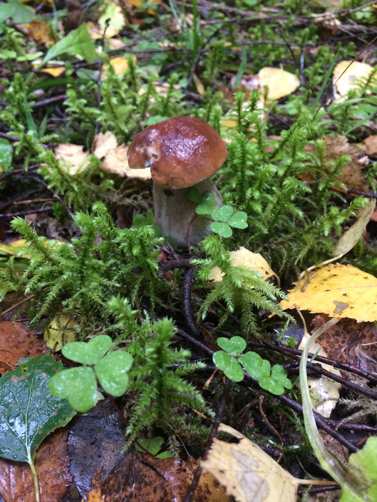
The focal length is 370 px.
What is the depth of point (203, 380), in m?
0.16
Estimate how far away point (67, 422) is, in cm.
14.6
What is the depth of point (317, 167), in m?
0.24
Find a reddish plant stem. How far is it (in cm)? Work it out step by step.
Pixel: (281, 398)
Endpoints: (179, 331), (358, 448)
Apparent span = sqrt((358 - 179)**2 + (448 - 331)**2) = 214 px
Actual span ~ 8.2 cm
Depth = focal length * actual span / apparent span = 370 * 8.2 / 214 = 14.2 cm
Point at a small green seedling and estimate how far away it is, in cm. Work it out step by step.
Pixel: (86, 374)
Endpoints: (53, 395), (124, 351)
Apparent span = sqrt((124 - 53)**2 + (395 - 351)**2) = 84 px
Actual span ~ 2.9 cm
Depth = focal length * actual span / apparent span = 370 * 2.9 / 84 = 12.8 cm
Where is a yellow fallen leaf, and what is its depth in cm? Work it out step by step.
Pixel: (245, 262)
Endpoints: (212, 268), (266, 262)
Apparent span = sqrt((266 - 212)**2 + (268 - 262)**2) = 54 px
Actual span ~ 2.9 cm
Depth = focal length * actual span / apparent span = 370 * 2.9 / 54 = 19.9 cm
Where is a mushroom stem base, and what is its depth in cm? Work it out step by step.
Pixel: (183, 213)
Endpoints: (153, 186), (209, 235)
Apparent span = sqrt((209 - 153)**2 + (235 - 186)**2) = 74 px
Actual span ~ 4.3 cm
Depth = focal length * actual span / apparent span = 370 * 4.3 / 74 = 21.5 cm
